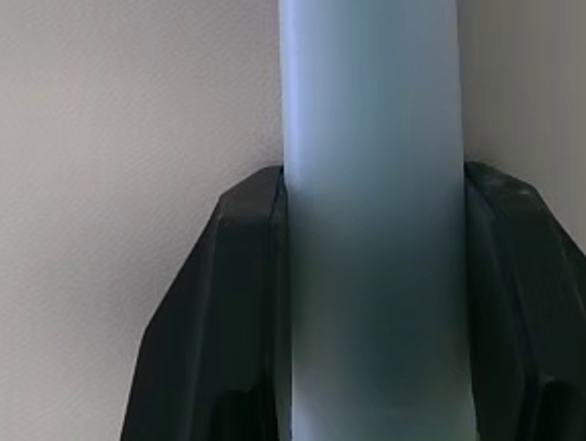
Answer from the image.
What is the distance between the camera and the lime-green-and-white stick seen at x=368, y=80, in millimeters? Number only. 106
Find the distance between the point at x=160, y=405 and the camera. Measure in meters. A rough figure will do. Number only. 0.08
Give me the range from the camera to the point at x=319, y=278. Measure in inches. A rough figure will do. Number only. 4
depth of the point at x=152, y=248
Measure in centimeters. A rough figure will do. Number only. 13
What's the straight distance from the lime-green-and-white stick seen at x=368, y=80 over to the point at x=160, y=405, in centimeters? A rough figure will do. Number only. 5
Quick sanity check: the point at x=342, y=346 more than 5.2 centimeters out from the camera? yes
